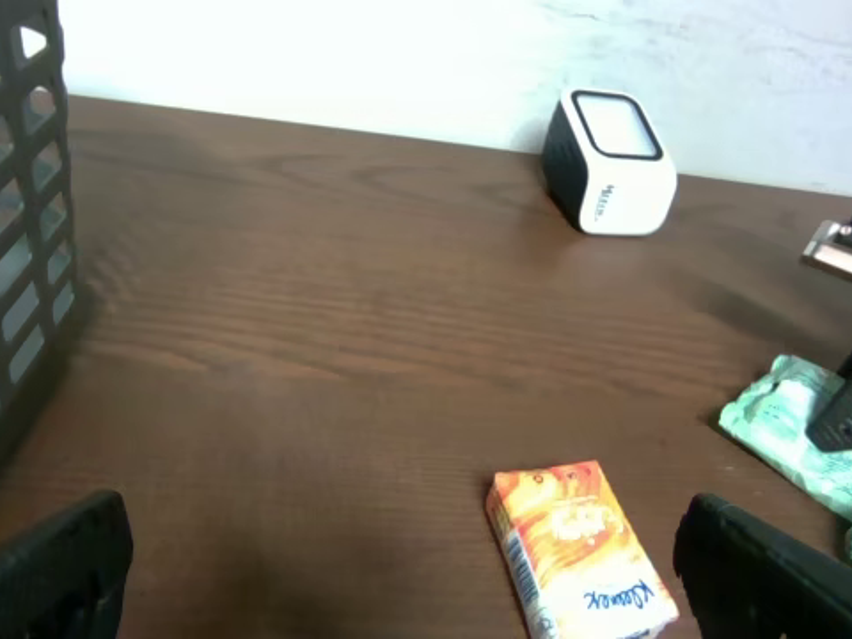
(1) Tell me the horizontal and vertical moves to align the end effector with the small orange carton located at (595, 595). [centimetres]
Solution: Slide 7.8 cm to the right and 12.5 cm down.
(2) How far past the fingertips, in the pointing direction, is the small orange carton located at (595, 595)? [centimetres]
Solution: 8.5 cm ahead.
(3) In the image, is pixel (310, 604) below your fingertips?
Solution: Yes.
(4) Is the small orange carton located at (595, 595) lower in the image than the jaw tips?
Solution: Yes.
